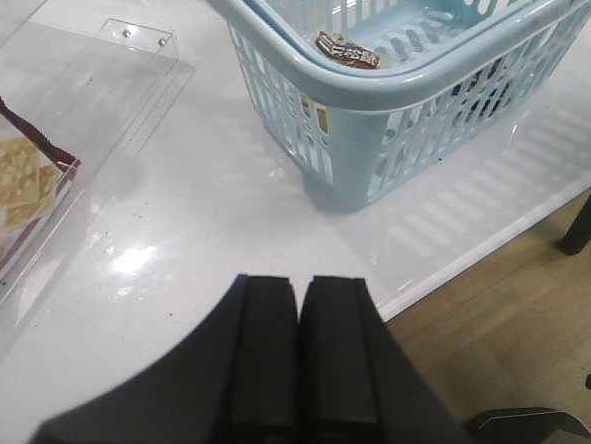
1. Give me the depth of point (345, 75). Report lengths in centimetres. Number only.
25.6
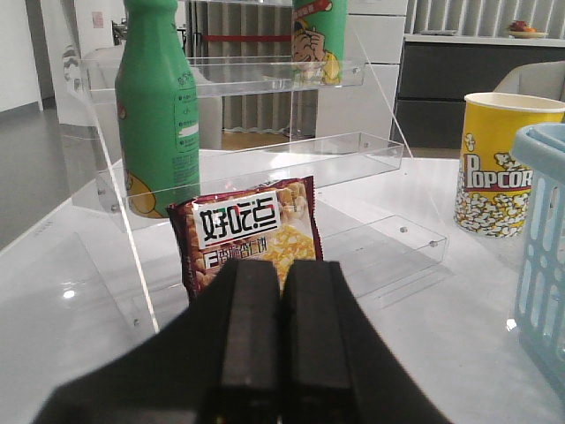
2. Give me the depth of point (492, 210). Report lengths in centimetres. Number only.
57.2
